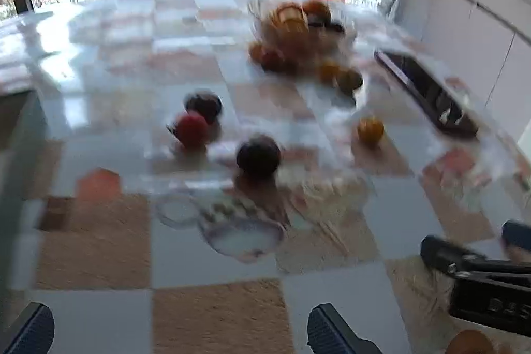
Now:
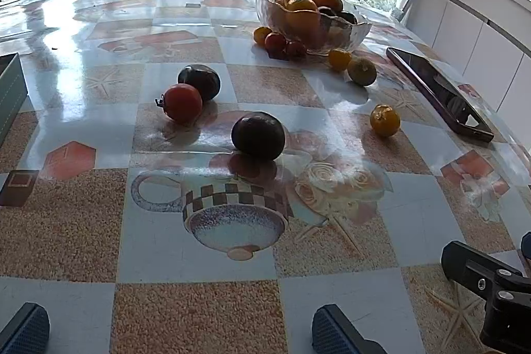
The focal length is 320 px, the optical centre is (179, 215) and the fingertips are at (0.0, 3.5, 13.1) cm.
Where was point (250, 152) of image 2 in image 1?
[252, 172]
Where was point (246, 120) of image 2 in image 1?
[247, 144]
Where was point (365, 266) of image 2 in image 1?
[352, 262]
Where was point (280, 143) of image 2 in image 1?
[277, 161]
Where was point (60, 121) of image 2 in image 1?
[81, 148]
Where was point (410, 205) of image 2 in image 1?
[392, 206]
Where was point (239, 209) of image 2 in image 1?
[245, 221]
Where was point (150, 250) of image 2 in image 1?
[176, 259]
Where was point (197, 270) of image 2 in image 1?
[215, 274]
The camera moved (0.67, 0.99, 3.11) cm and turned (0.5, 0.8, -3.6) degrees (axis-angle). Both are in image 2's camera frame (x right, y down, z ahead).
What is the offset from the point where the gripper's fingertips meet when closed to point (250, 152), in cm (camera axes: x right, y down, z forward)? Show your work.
Match in image 1: (252, 172)
Lens distortion: small
Without the rotation = (252, 172) rotated by (-0.5, -0.8, 3.6) degrees = (250, 179)
Shift in y = 179 - 152 = 27 px
Pixels from centre = 179 - 215 = -36 px
Depth = (focal length * move down - pixels from centre * move ahead) / shift = (320 * 0.99 - (-36) * 3.11) / 27 = (316.8 - (-111.96)) / 27 = 428.76 / 27 = 15.9 cm
Right of the camera = (x - centre x) * depth / focal length = (250 - 179) * 15.9 / 320 = 3.5 cm
Down from the camera = (y - centre y) * depth / focal length = (152 - 215) * 15.9 / 320 = -3.1 cm
Offset = (right, down, depth) - fingertips = (3.5, -3.1, 15.9) - (0.0, 3.5, 13.1) = (3.5, -6.6, 2.8) cm
Between the fingers? no
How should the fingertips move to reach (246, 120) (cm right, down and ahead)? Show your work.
Match in image 1: (247, 144)
Lens distortion: too large to triangulate
Estimated depth ~ 15.7 cm
Right of the camera ~ 3.5 cm
Down from the camera ~ -4.9 cm
Offset = (right, down, depth) - fingertips = (3.5, -4.9, 15.7) - (0.0, 3.5, 13.1) = (3.5, -8.4, 2.6) cm
Between the fingers? no
